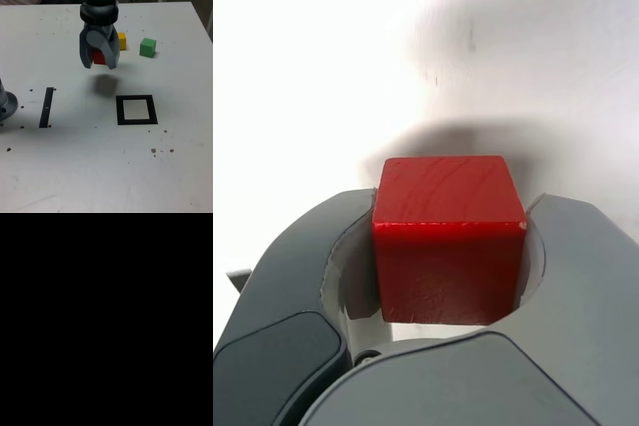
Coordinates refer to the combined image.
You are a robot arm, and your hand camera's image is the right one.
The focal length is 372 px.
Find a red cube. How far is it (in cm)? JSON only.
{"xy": [449, 235], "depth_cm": 9.5}
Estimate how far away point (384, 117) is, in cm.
17.7
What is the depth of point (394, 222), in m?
0.096
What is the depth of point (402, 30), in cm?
15.5
